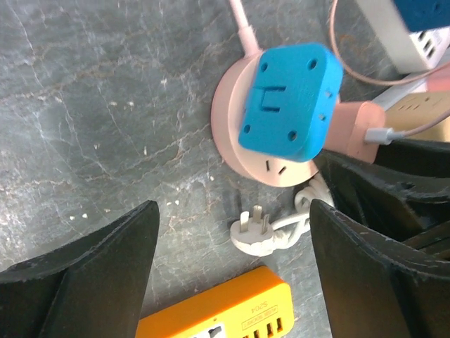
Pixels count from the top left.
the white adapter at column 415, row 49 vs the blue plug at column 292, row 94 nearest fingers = blue plug
